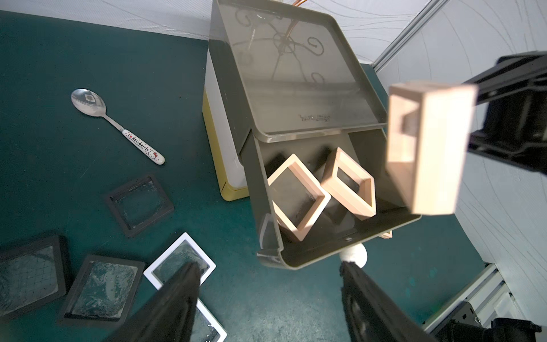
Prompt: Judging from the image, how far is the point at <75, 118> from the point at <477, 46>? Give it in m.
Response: Approx. 0.971 metres.

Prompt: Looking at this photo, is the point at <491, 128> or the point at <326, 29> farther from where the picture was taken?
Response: The point at <326, 29>.

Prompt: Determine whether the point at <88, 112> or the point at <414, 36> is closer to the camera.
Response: The point at <88, 112>.

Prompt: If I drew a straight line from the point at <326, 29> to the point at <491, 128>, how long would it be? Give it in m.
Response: Approx. 0.241 metres.

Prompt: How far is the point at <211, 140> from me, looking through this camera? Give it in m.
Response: Approx. 0.361 metres.

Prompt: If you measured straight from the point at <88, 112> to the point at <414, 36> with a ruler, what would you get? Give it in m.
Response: Approx. 0.951 metres.

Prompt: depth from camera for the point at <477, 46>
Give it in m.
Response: Approx. 0.548 metres.

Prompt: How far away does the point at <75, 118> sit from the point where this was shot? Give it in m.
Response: Approx. 0.309 metres.

